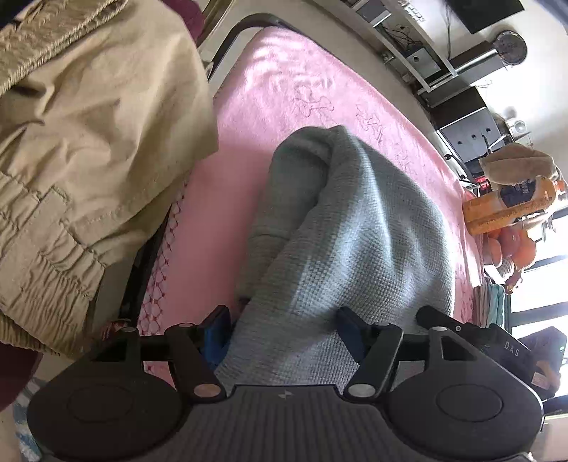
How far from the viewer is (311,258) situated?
0.13 meters

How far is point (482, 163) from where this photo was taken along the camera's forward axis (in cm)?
127.6

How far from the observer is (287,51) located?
289mm

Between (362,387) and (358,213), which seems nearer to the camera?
(362,387)

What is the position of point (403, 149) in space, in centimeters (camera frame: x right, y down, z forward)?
(20.8, -18.0, 41.1)

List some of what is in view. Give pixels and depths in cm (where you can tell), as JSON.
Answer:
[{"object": "pale blue waffle-knit garment", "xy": [355, 230], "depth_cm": 14.0}, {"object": "pink blanket", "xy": [284, 88], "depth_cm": 26.3}, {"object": "beige garment", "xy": [88, 142]}, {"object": "orange bottle", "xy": [511, 206], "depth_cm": 44.7}]

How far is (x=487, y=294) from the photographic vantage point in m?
0.43

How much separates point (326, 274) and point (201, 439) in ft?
0.33

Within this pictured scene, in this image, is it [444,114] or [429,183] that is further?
[444,114]

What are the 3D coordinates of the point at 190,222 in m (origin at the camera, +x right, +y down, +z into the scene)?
(-0.065, -0.019, 0.169)

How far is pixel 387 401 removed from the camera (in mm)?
55

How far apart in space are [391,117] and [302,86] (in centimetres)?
22.7

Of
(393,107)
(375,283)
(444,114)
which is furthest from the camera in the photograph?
(444,114)

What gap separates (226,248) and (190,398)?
13.0 centimetres

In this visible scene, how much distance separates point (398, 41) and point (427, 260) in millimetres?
2325

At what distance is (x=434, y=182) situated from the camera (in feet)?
1.54

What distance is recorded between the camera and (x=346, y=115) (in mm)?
324

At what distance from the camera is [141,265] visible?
149 mm
